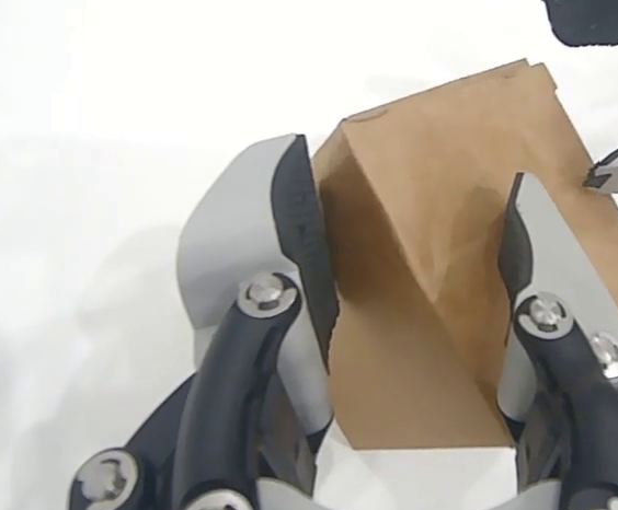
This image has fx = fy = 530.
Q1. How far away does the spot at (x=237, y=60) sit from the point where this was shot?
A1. 0.208 m

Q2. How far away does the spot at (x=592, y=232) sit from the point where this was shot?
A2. 0.134 m

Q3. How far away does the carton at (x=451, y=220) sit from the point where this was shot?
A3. 0.120 m

